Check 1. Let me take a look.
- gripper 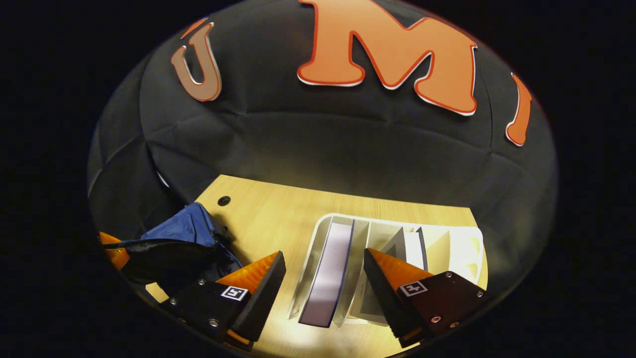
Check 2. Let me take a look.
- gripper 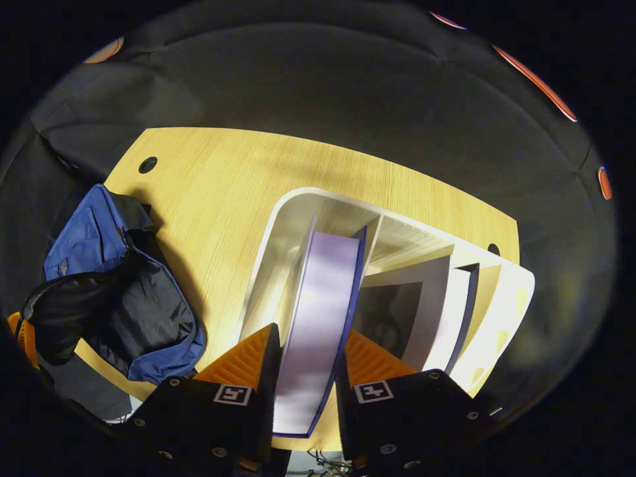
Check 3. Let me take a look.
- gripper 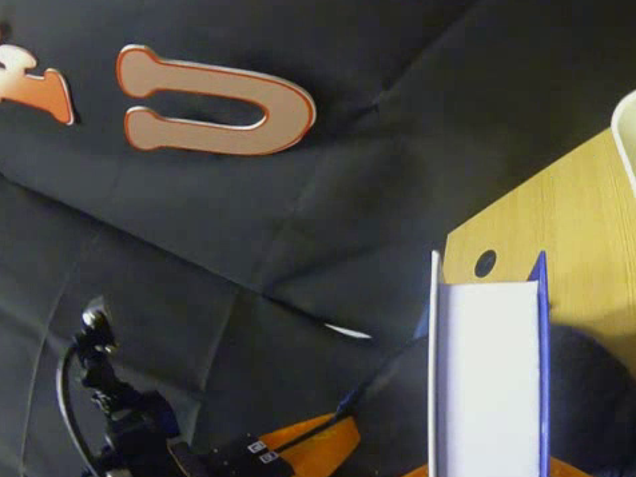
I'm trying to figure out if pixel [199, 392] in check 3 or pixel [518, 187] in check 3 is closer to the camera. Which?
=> pixel [518, 187] in check 3
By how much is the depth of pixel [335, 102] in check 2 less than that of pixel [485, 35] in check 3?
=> 17.4 cm
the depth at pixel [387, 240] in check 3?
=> 93.9 cm
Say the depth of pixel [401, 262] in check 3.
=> 99.7 cm
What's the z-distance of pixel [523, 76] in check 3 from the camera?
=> 49.3 cm
